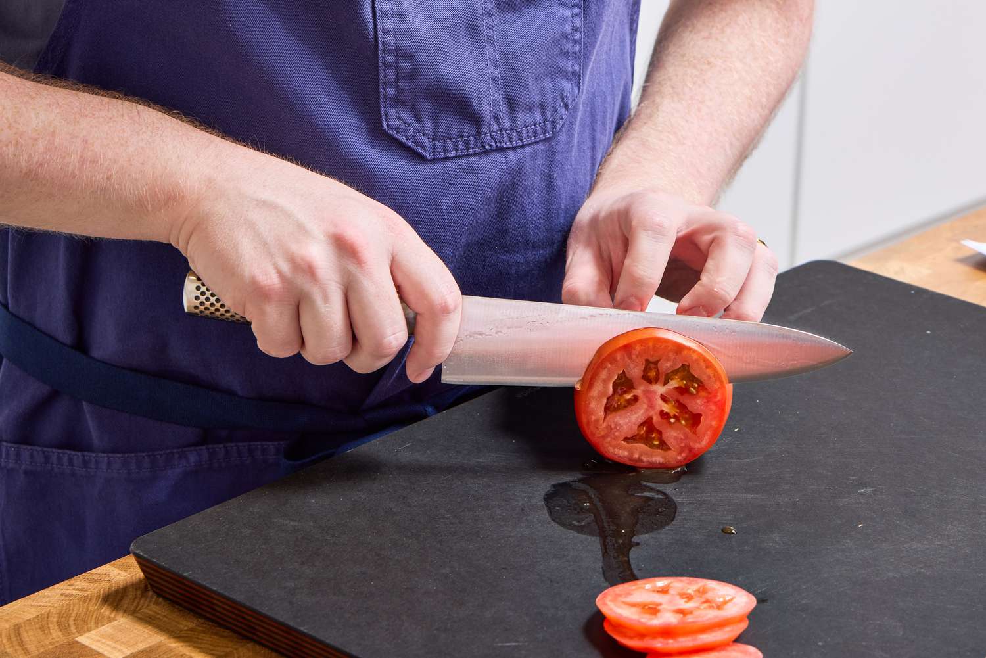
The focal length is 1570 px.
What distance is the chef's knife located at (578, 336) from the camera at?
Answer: The camera is 0.796 m from the chef's knife located at (578, 336).
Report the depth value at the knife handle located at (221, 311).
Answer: It's 0.758 m away.
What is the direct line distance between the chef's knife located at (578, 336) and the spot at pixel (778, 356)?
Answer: I'd say 0.105 m.
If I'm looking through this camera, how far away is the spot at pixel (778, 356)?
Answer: Somewhere near 0.807 m.
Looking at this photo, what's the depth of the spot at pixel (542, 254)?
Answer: The depth is 0.869 m.
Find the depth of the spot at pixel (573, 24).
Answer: 0.848 m, roughly.
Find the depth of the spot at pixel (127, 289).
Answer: It's 0.806 m away.
